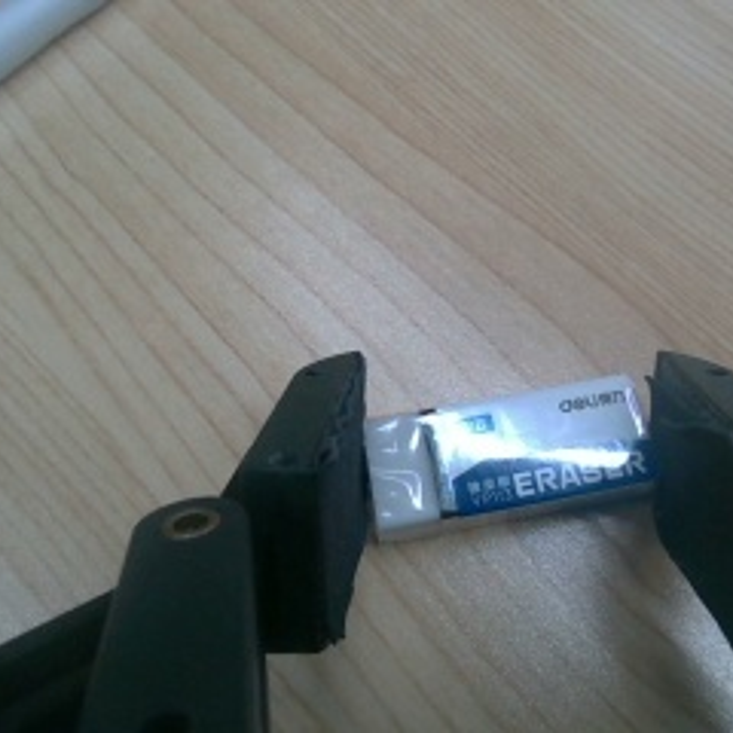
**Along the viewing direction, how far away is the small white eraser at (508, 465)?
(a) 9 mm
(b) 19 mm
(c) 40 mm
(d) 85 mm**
(d)

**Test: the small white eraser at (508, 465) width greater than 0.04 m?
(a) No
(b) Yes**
(a)

